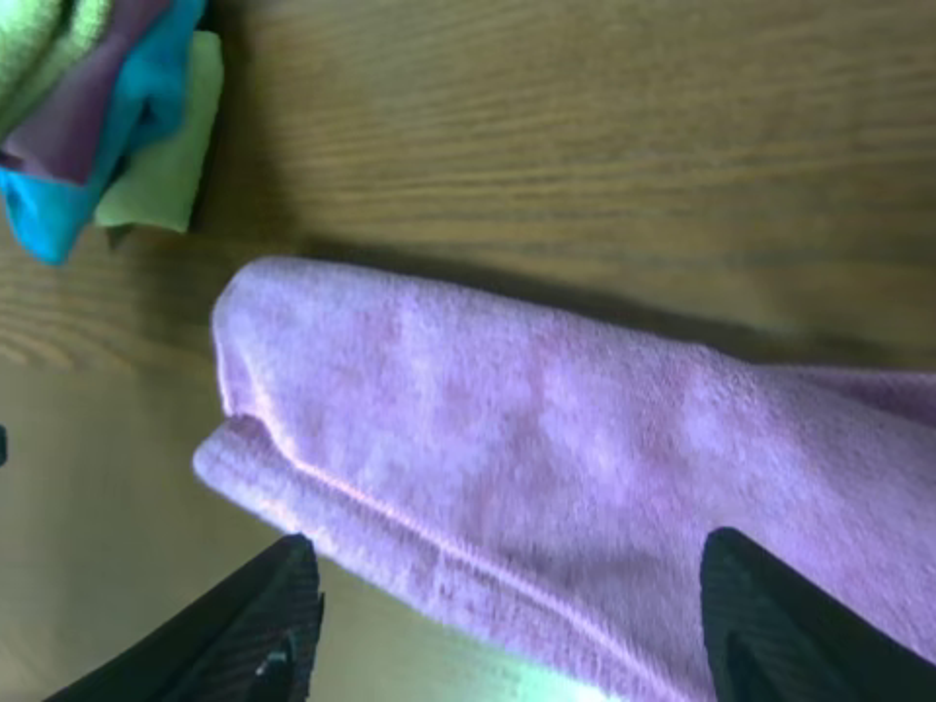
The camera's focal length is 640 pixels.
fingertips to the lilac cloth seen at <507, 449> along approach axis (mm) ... 102
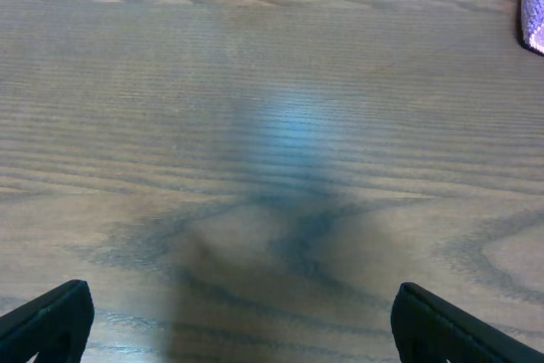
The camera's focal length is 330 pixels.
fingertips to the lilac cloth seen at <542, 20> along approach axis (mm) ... 241
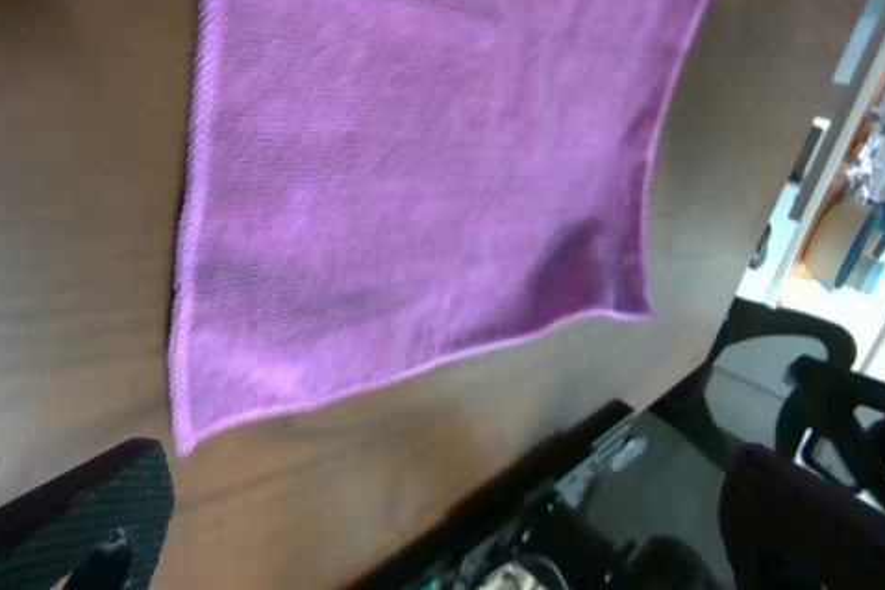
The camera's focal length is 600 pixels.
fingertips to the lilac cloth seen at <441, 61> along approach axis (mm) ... 170
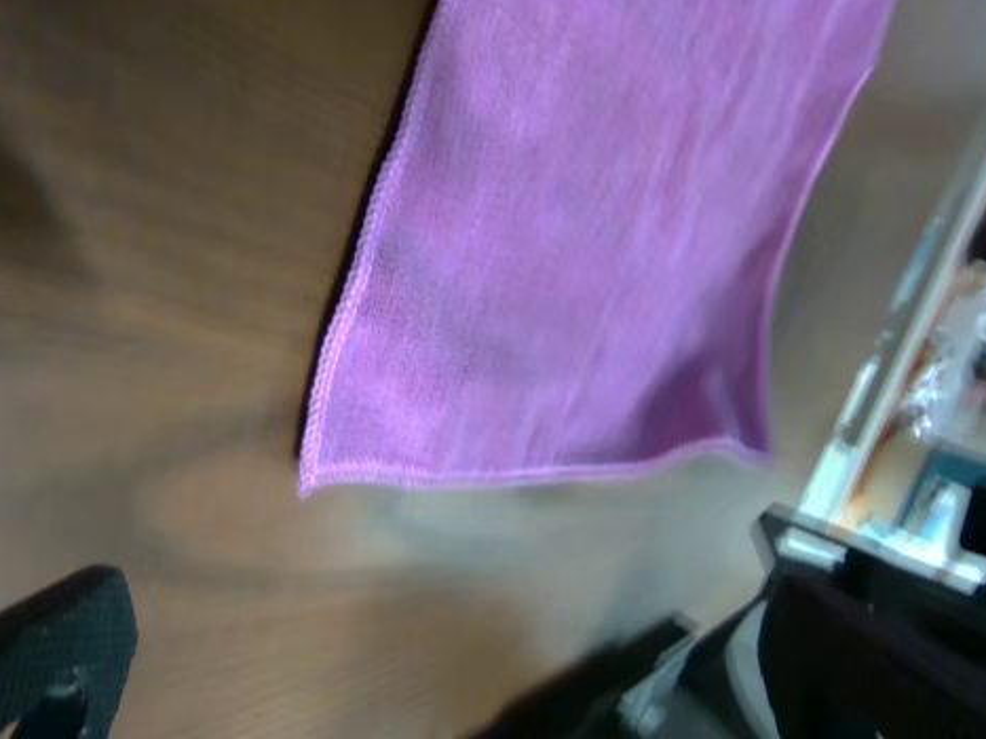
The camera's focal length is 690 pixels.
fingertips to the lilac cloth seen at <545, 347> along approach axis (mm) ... 170
